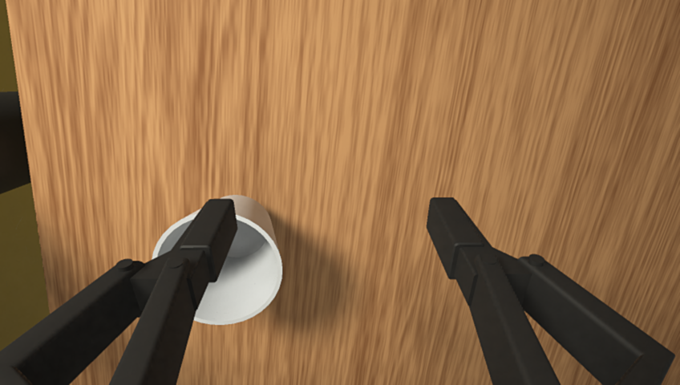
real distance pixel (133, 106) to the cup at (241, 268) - 158mm
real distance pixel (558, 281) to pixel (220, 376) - 364mm
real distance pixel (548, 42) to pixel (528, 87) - 38mm
